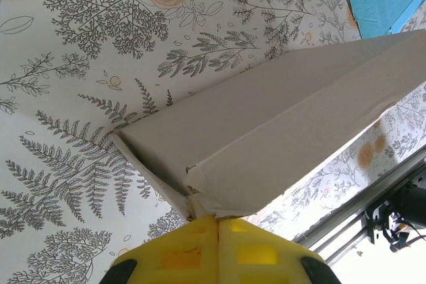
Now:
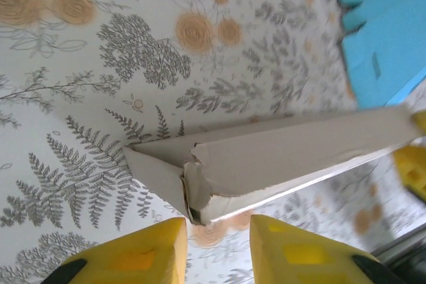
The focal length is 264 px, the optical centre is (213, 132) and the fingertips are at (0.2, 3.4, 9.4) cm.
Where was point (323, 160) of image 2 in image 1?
[335, 138]
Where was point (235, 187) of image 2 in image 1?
[245, 204]
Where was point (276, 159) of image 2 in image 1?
[282, 152]
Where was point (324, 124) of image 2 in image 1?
[333, 90]
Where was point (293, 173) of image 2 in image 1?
[303, 166]
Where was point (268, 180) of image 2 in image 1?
[279, 184]
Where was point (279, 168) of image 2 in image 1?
[286, 163]
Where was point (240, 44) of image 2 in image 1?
out of view
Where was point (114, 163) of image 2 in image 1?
[103, 151]
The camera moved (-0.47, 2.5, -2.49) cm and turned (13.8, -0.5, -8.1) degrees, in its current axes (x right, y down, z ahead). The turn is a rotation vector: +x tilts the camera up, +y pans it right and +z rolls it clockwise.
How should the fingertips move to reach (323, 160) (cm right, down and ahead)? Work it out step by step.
Same point in image 1: (335, 138)
Lens distortion: small
Corrected for the turn = (335, 138) rotated by (-13.8, 0.5, 8.1) degrees = (336, 222)
Shift in y = 222 - 160 = 62 px
Pixels from centre = 222 - 132 = 90 px
Depth = (focal length * move down - pixels from centre * move ahead) / shift = (264 * 2.5 - 90 * (-2.49)) / 62 = (660 - (-224.1)) / 62 = 884.1 / 62 = 14.3 cm
Right of the camera = (x - centre x) * depth / focal length = (323 - 213) * 14.3 / 264 = 6.0 cm
Down from the camera = (y - centre y) * depth / focal length = (160 - 132) * 14.3 / 264 = 1.5 cm
Offset = (right, down, depth) - fingertips = (6.0, 1.5, 14.3) - (0.2, 3.4, 9.4) = (5.8, -1.9, 4.9) cm
Between the fingers? no
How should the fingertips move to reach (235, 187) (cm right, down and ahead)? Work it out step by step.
Same point in image 1: (245, 204)
Lens distortion: small
Corrected for the turn = (245, 204) rotated by (-13.8, 0.5, 8.1) degrees = (234, 283)
Shift in y = 283 - 187 = 96 px
Pixels from centre = 283 - 132 = 151 px
Depth = (focal length * move down - pixels from centre * move ahead) / shift = (264 * 2.5 - 151 * (-2.49)) / 96 = (660 - (-375.99)) / 96 = 1035.99 / 96 = 10.8 cm
Right of the camera = (x - centre x) * depth / focal length = (235 - 213) * 10.8 / 264 = 0.9 cm
Down from the camera = (y - centre y) * depth / focal length = (187 - 132) * 10.8 / 264 = 2.2 cm
Offset = (right, down, depth) - fingertips = (0.9, 2.2, 10.8) - (0.2, 3.4, 9.4) = (0.7, -1.2, 1.4) cm
Between the fingers? no
